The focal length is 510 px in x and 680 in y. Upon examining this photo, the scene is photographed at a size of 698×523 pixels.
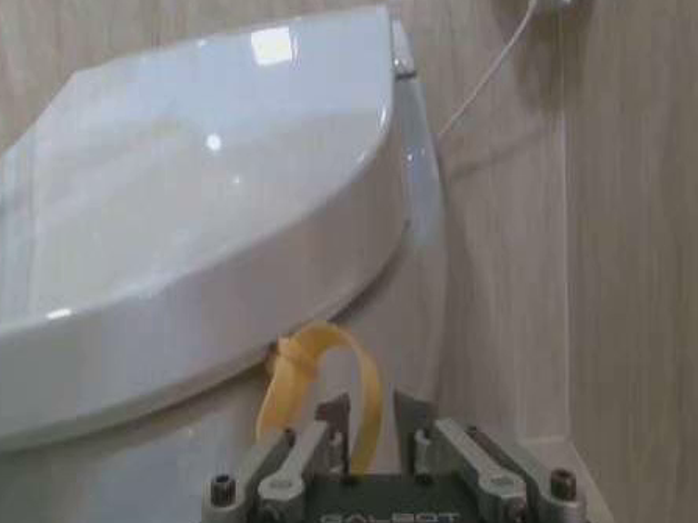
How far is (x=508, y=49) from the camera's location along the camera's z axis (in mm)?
757

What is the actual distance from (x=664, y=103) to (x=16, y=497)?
1.995 feet

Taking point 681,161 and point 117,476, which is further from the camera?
point 681,161

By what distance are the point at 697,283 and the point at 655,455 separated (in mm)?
176

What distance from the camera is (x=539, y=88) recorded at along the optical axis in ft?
2.592

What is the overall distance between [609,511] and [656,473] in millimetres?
150

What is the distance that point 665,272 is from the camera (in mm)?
536

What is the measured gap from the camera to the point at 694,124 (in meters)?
0.476

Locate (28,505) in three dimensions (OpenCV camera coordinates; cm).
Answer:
(-14.6, 8.3, 22.7)

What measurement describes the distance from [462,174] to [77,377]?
0.702 meters

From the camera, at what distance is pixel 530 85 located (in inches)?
31.24

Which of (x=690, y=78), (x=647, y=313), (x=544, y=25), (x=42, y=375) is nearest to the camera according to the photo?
(x=42, y=375)

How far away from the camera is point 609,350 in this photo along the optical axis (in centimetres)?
68.0

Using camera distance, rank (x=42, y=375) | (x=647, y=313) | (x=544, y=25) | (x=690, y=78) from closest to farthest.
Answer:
(x=42, y=375), (x=690, y=78), (x=647, y=313), (x=544, y=25)

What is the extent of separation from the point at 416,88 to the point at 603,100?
0.258 meters

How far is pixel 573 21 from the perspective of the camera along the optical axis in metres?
0.756

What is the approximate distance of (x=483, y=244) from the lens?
815 millimetres

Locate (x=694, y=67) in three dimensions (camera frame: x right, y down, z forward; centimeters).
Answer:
(33.1, -13.9, 47.2)

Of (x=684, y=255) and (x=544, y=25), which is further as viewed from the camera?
(x=544, y=25)

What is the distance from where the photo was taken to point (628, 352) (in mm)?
625

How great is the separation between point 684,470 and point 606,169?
304 millimetres

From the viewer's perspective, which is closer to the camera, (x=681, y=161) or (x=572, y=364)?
(x=681, y=161)

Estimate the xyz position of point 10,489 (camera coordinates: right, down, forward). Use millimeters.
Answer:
(-155, 78, 228)
